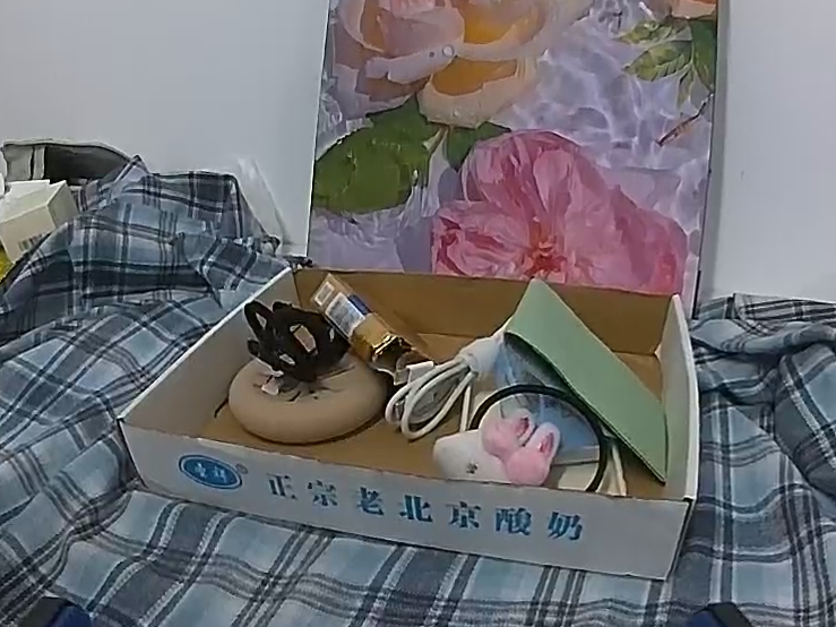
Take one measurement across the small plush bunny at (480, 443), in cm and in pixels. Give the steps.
True size ≈ 4.8 cm
Opposite edges: (437, 440), (556, 450)
Size in pixels = √((556 - 437)² + (450 - 440)²) = 119 px
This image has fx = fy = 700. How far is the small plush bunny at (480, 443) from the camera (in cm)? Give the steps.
Depth = focal length × true size / size in pixels = 700 × 4.8 / 119 = 28.2 cm
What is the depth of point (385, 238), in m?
0.506
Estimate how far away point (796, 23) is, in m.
0.383
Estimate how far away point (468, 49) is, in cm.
44.3
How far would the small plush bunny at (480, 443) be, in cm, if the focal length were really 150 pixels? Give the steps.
Depth = focal length × true size / size in pixels = 150 × 4.8 / 119 = 6.1 cm
